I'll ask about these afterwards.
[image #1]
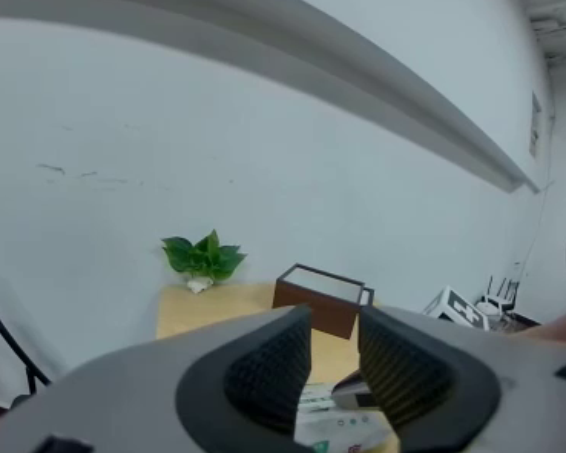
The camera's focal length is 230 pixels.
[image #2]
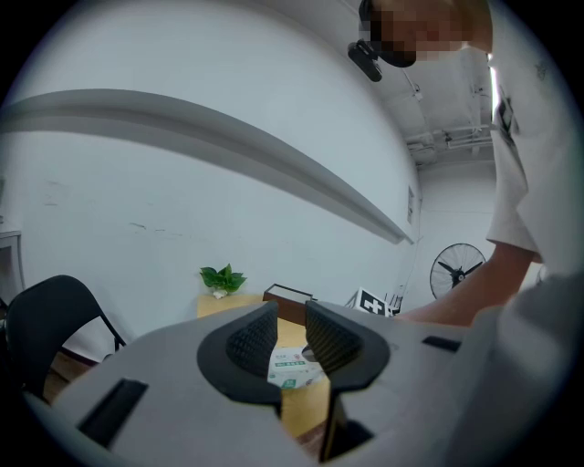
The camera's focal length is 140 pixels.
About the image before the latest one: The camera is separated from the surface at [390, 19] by 478 millimetres.
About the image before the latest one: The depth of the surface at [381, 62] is 559 millimetres.
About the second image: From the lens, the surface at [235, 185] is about 620 millimetres away.
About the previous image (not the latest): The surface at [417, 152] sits 852 millimetres from the camera.
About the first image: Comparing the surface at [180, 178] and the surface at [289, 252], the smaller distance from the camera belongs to the surface at [180, 178].
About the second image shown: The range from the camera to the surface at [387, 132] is 1315 millimetres.
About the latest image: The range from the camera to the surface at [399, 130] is 1653 millimetres.
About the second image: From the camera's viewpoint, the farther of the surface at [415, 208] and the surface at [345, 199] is the surface at [415, 208].
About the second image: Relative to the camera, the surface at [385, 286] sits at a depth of 1764 millimetres.
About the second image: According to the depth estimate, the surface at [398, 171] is 1462 millimetres from the camera.
